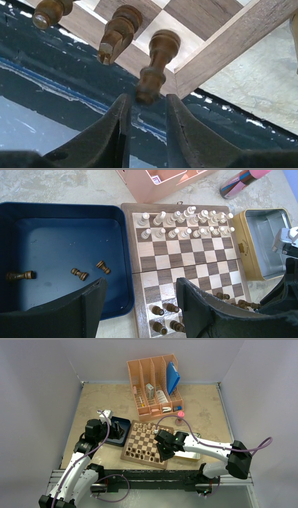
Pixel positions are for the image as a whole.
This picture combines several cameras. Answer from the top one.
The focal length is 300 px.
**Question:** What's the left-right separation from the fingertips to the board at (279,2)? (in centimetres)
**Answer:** Something like 6.4 centimetres to the right.

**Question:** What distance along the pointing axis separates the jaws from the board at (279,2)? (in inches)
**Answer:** Something like 1.3 inches.

